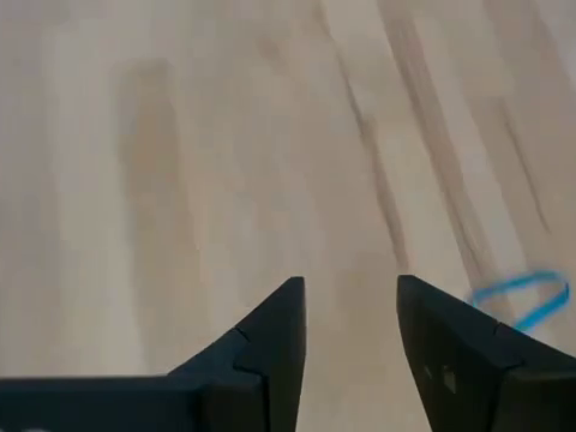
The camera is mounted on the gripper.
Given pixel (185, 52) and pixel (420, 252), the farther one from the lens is pixel (185, 52).
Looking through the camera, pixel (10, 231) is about 30.3 centimetres away.
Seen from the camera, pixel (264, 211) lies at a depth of 30.0 centimetres.
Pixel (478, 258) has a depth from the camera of 28.3 centimetres.
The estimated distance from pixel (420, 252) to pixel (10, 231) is 30.9 centimetres.
